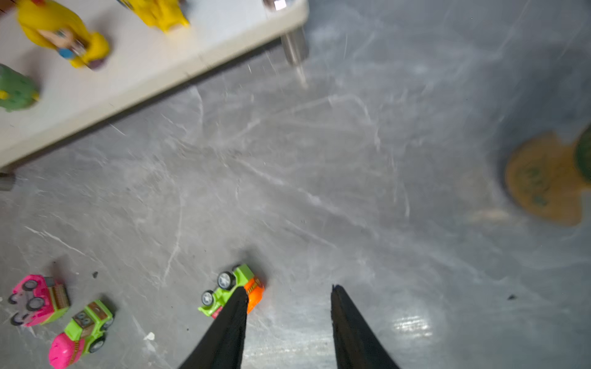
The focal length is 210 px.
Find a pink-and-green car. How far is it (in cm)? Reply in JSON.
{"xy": [81, 340], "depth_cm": 20.8}
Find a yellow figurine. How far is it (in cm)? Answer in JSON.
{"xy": [161, 13], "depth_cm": 17.3}
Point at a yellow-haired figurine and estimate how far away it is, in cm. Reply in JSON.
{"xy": [52, 26], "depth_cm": 16.9}
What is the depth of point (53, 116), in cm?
21.2
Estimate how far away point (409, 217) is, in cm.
17.6
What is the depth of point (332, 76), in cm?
21.7
